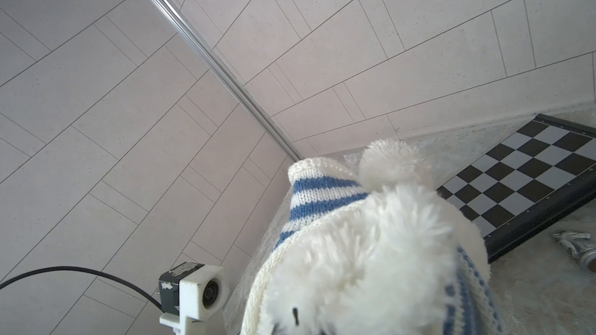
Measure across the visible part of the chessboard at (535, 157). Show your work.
True span ≈ 13.6 cm
Edges: (518, 129), (569, 211)
Apparent span = √((569 − 518)² + (211 − 129)²) = 97 px
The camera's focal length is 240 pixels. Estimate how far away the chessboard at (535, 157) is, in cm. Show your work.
Depth = focal length × true span ÷ apparent span = 240 × 13.6 ÷ 97 = 33.6 cm
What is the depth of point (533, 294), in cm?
29.5
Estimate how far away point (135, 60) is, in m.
0.652
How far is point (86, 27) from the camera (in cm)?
59.6
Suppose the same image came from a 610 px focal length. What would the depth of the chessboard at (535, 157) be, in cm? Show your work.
Depth = focal length × true span ÷ apparent span = 610 × 13.6 ÷ 97 = 85.5 cm
